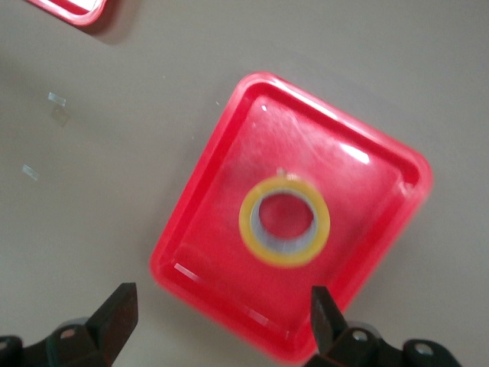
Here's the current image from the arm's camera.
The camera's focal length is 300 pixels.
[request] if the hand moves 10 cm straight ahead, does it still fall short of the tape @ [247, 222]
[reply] yes
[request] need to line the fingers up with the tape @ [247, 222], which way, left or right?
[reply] right
